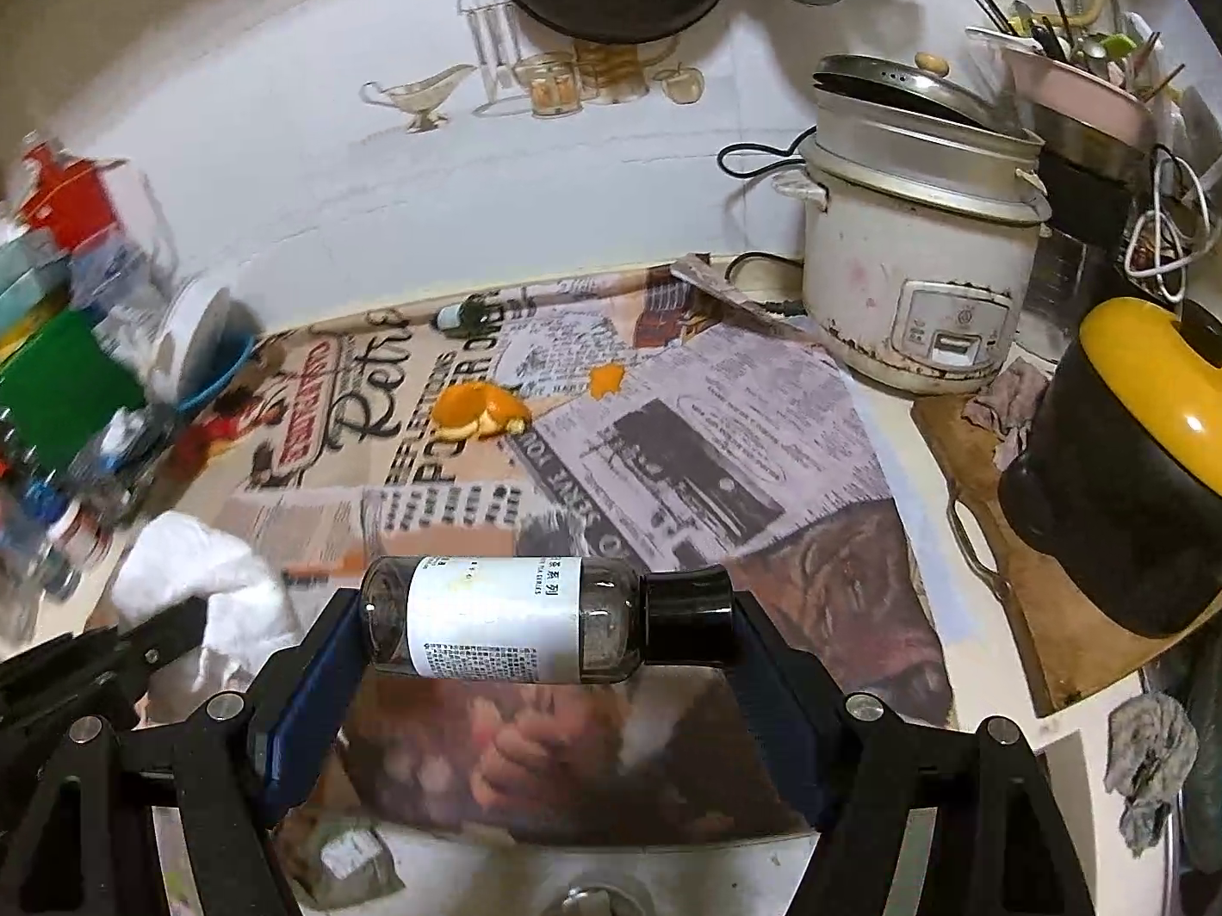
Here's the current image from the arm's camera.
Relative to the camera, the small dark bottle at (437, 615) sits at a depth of 10.0cm.
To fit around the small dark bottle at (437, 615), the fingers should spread 2.5cm.
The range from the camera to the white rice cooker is 28.5cm.
